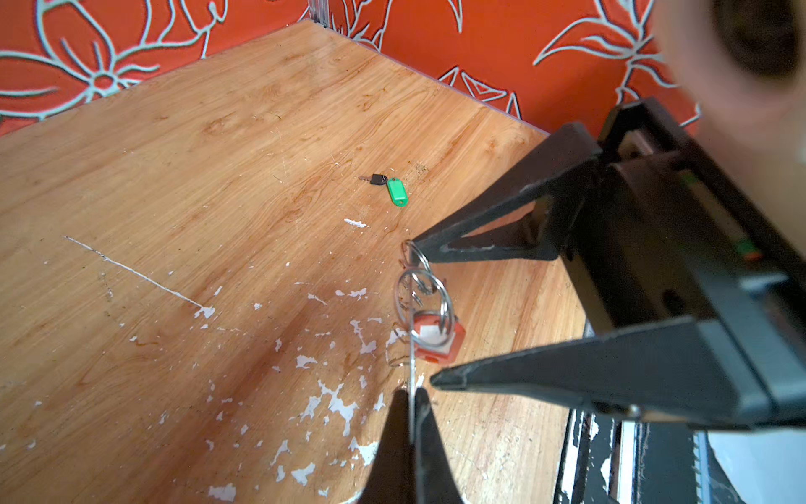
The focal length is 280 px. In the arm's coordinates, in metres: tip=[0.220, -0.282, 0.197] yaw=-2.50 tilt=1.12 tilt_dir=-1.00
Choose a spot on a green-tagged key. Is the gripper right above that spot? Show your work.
Green-tagged key: at (396, 192)
Where the gripper would land: (376, 444)
Offset right in the image ≈ 0.010 m
Offset up in the image ≈ 0.276 m
Image right, in the arm's axes = (cos(yaw), sin(yaw)) = (cos(-2.50), sin(-2.50)) = (-0.801, -0.598)
Image up, in the arm's axes = (-sin(yaw), cos(yaw)) = (0.598, -0.801)
Move = offset right × image right + offset up × image up = 0.010 × (-0.801, -0.598) + 0.276 × (0.598, -0.801) = (0.157, -0.227) m
Target = tip + move = (0.220, -0.282) + (0.157, -0.227) = (0.377, -0.509) m
Length of the move = √(0.157² + (-0.227)²) = 0.276 m
Lined up (within 0.02 m)? 0.276 ≥ 0.02, so no
